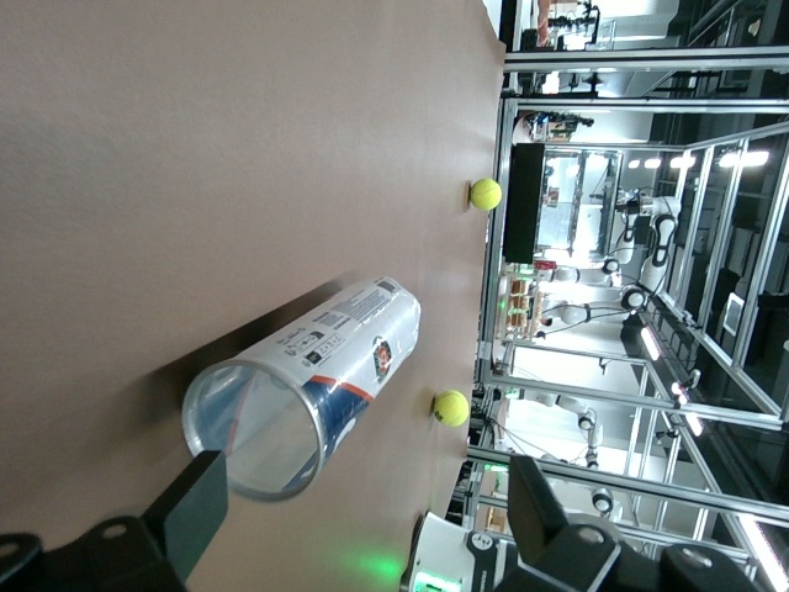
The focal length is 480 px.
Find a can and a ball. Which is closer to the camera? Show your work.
Can: at (273, 434), depth ≈ 26.7 cm
Ball: at (450, 403), depth ≈ 87.9 cm
Comparison: 26.7 < 87.9
Closer: can
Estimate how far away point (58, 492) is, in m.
0.174
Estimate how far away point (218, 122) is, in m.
0.235
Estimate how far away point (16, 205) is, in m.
0.149
